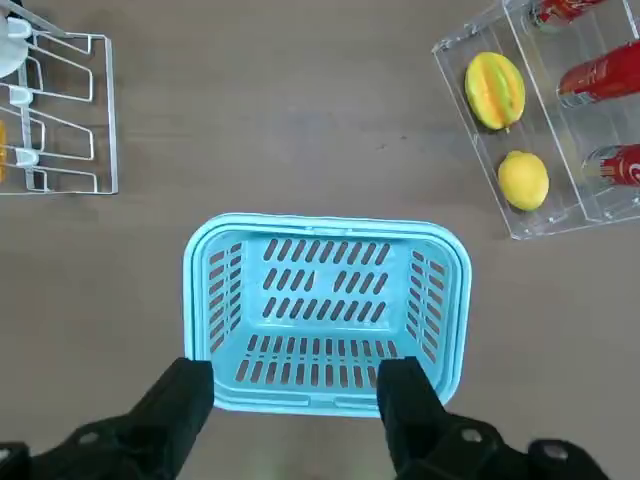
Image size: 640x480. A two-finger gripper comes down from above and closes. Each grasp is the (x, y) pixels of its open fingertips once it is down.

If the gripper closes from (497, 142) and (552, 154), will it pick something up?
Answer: No

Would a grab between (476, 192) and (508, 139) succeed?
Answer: No

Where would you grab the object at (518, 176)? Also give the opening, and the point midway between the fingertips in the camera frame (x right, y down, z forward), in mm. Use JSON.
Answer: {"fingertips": [[516, 212], [520, 149]], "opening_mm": 90, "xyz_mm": [284, -91, 560]}

